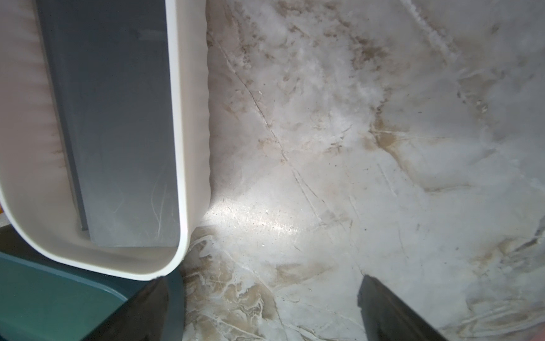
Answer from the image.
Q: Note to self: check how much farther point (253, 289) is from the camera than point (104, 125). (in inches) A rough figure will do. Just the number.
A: 4
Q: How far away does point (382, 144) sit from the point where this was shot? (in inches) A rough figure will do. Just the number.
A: 7
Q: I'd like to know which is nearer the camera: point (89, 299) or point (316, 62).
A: point (316, 62)
